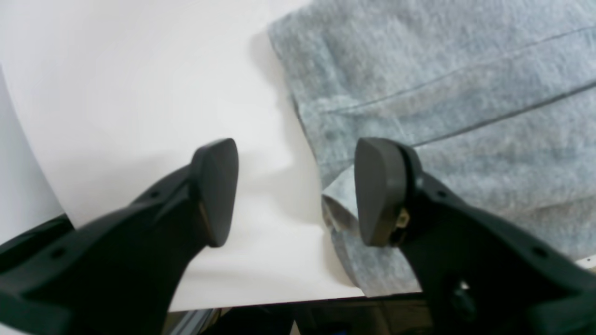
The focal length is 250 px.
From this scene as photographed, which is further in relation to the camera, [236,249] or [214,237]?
[236,249]

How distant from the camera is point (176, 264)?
79mm

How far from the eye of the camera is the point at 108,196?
0.28 m

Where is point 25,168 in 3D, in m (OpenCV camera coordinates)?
(-0.334, -0.002, 0.297)

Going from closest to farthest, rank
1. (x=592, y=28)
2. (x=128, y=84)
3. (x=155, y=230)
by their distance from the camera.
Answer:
(x=155, y=230)
(x=592, y=28)
(x=128, y=84)

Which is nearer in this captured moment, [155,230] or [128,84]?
[155,230]

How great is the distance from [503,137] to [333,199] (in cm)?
11.4

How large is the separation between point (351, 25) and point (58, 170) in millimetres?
355

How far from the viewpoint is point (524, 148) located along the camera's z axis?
152mm

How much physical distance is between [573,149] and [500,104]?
0.05 metres

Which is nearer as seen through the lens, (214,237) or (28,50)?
(214,237)

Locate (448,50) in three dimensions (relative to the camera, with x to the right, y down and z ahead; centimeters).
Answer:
(8.6, -7.1, 14.9)

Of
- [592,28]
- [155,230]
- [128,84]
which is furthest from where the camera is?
[128,84]

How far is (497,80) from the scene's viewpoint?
0.484 feet

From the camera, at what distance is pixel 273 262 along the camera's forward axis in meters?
0.24

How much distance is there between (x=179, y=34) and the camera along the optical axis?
0.632 feet

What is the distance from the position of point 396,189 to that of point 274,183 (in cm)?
14.4

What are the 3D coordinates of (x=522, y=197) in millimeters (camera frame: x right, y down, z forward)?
(137, 17, 156)

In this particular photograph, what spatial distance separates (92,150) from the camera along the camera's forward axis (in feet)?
0.87

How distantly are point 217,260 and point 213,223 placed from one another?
0.19 m

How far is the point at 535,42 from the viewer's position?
0.450ft

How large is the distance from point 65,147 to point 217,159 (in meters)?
0.29

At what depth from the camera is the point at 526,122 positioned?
0.489 feet
